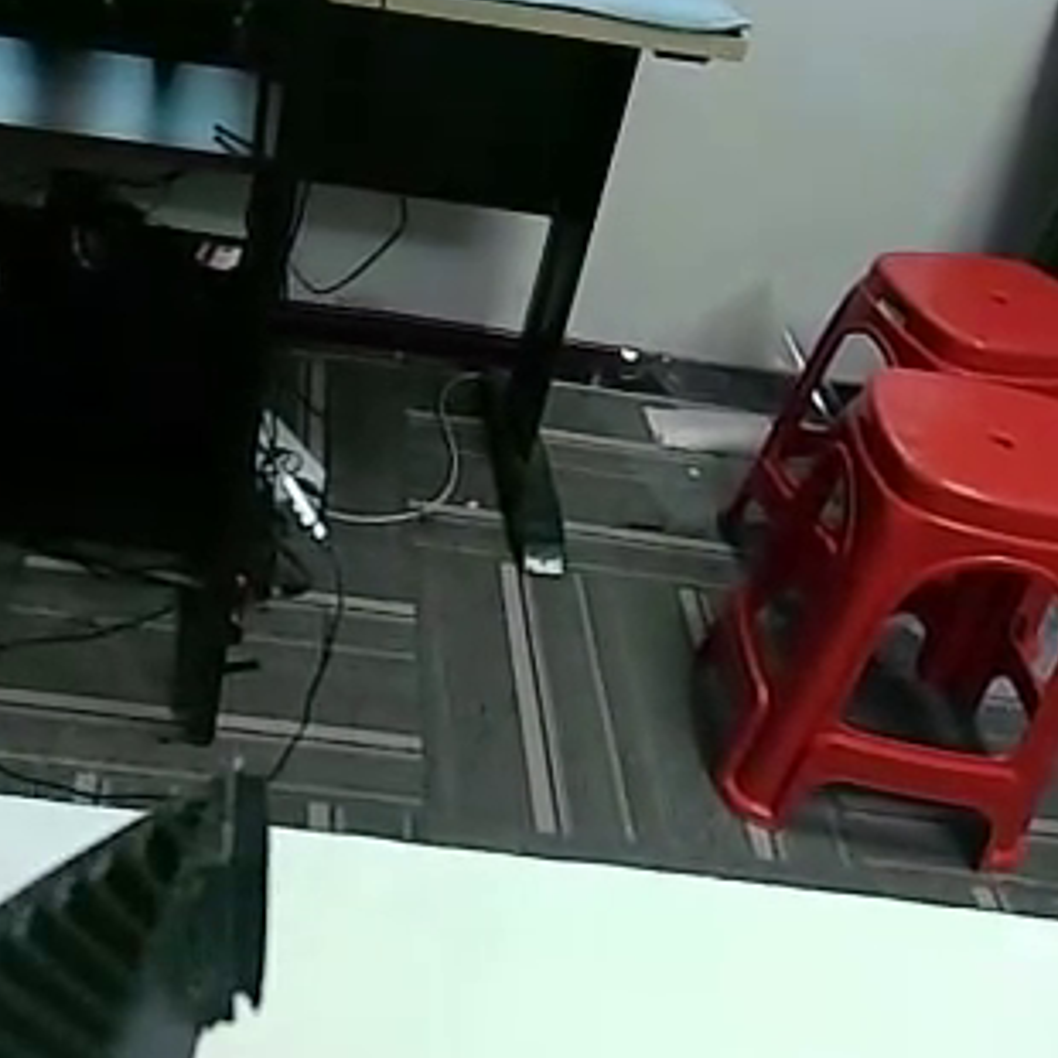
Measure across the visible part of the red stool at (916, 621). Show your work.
Real size ≈ 46.5 cm
Edges: (852, 782), (1010, 389)
Size in pixels = √((1010 − 852)² + (782 − 389)²) = 424 px
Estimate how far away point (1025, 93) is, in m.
2.17
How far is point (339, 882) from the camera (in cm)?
57.6
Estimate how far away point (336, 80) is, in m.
1.90
